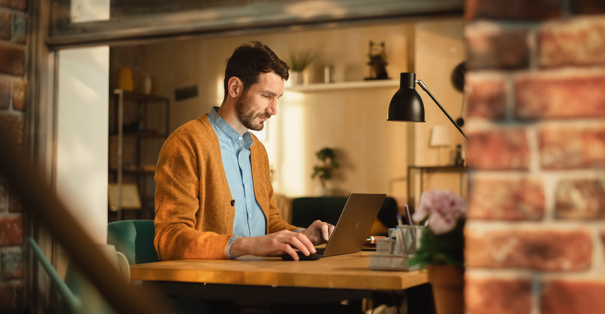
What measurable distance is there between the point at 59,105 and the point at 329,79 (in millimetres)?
5436

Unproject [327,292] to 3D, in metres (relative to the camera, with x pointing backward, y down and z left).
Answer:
(-1.32, 0.33, -0.06)

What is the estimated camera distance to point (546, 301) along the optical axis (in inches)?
23.3

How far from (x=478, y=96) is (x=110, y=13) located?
94 centimetres

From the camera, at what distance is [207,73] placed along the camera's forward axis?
7449 mm

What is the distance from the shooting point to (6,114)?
3.81 feet

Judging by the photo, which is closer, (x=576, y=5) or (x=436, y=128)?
(x=576, y=5)

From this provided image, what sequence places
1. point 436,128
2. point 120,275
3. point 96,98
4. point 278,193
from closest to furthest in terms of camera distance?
point 120,275
point 96,98
point 436,128
point 278,193

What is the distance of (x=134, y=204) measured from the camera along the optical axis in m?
6.98

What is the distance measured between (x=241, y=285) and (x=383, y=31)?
18.2ft

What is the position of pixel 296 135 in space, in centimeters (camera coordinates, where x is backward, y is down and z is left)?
(-695, -28, 8)

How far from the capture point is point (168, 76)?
25.1ft

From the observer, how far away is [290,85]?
676 centimetres

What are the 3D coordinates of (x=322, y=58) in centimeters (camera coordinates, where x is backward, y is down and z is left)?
(-681, -126, -26)

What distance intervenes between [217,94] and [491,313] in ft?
23.0

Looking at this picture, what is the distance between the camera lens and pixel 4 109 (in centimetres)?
116

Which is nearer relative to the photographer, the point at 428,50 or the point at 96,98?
the point at 96,98

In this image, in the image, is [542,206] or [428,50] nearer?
[542,206]

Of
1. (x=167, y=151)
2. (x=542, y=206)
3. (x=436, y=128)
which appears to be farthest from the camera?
(x=436, y=128)

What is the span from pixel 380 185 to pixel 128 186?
3.28 metres

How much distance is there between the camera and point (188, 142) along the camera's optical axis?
2.00 m

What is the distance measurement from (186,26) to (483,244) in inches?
29.7

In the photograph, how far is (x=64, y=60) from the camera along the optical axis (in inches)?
53.6
